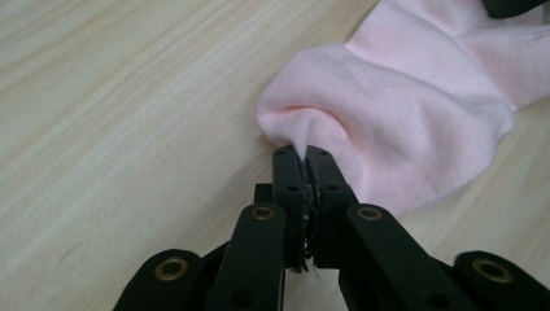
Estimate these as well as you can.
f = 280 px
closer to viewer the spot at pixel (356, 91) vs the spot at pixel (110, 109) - The spot at pixel (356, 91).
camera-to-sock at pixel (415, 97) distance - 8.9 cm.
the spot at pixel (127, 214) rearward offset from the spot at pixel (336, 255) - 3.1 cm.
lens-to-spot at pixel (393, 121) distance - 8.8 cm.
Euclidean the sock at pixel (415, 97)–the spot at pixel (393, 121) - 1.1 cm.
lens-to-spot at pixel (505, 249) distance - 11.7 cm.
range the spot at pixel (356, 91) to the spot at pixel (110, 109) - 10.0 cm.
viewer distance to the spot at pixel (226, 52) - 13.1 cm.
